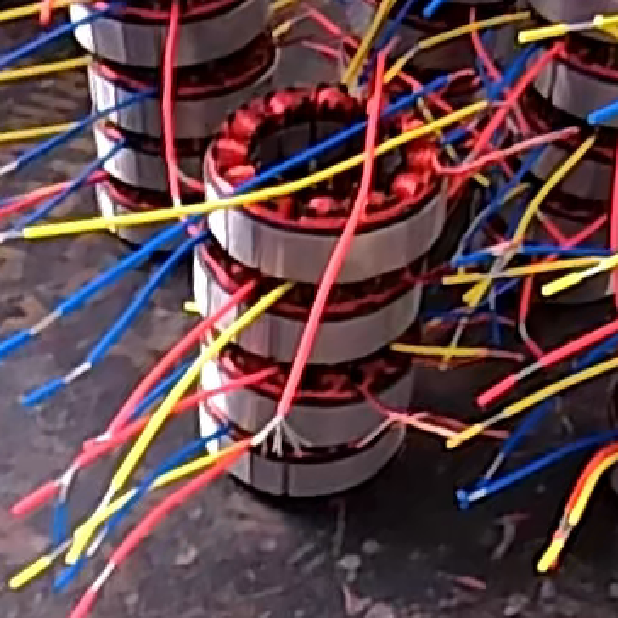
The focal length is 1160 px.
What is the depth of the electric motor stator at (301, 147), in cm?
42.3
